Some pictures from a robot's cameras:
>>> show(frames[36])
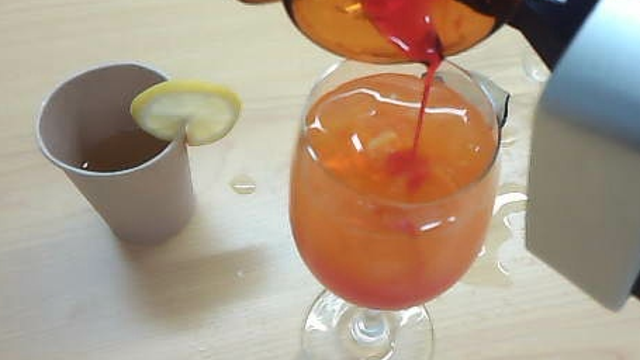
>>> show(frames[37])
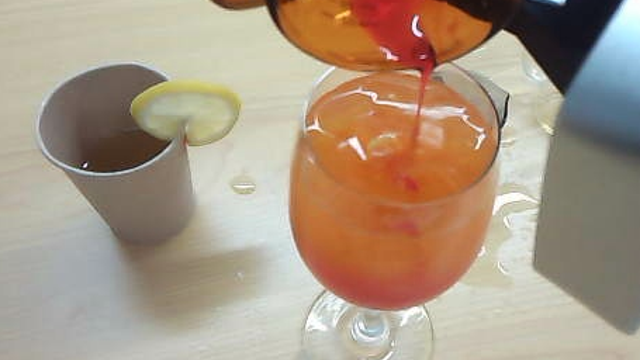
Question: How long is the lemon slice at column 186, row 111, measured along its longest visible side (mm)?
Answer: The estimate for the length of the lemon slice at column 186, row 111 is 52 mm.

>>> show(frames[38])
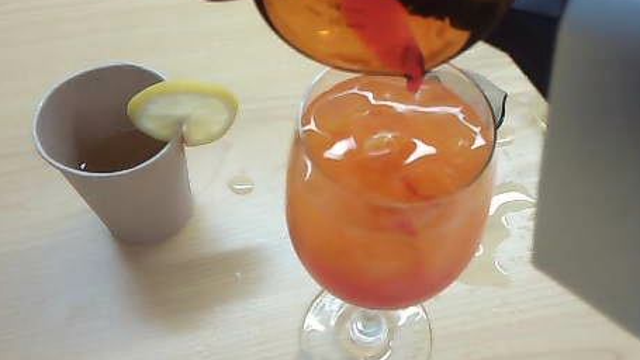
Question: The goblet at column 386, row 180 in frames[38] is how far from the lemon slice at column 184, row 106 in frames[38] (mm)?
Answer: The lemon slice at column 184, row 106 in frames[38] and the goblet at column 386, row 180 in frames[38] sit about 159 mm from each other.

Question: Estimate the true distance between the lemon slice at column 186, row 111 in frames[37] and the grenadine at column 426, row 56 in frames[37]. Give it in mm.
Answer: Taking depth into account, the lemon slice at column 186, row 111 in frames[37] and the grenadine at column 426, row 56 in frames[37] are 195 mm apart.

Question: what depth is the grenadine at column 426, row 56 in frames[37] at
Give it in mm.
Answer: The camera sees the grenadine at column 426, row 56 in frames[37] at a depth of 164 mm.

